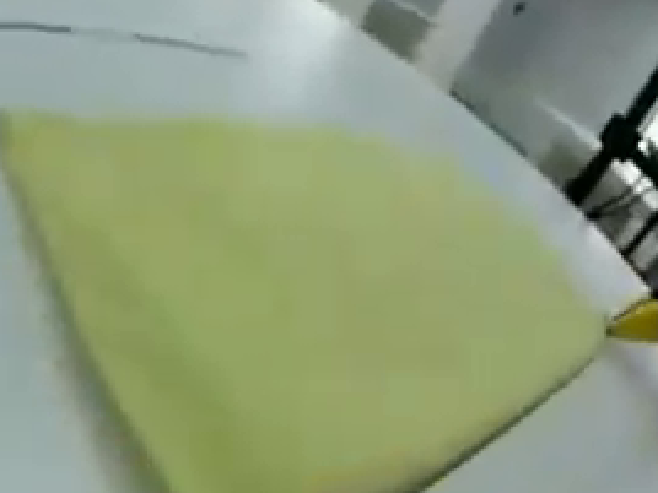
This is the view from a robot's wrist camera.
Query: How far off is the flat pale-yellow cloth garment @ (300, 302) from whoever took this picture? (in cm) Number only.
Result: 19.6
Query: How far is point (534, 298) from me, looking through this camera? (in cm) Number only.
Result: 33.1
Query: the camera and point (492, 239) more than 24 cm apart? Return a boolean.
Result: true
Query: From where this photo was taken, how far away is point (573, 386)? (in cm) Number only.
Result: 28.2
